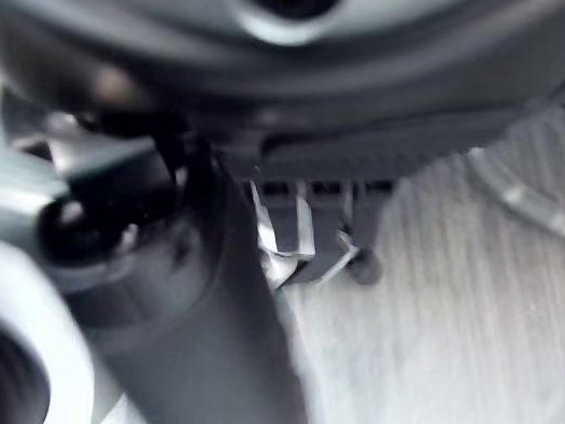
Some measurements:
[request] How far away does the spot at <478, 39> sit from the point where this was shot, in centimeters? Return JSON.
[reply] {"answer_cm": 5}
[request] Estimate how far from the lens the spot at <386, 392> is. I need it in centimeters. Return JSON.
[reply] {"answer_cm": 57}
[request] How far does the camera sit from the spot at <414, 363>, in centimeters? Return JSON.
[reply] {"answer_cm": 57}
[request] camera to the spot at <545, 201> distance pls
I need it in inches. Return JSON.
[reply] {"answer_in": 24}
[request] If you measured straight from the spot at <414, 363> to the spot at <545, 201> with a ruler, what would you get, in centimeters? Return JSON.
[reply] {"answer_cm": 40}
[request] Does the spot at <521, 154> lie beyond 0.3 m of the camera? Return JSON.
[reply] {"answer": true}
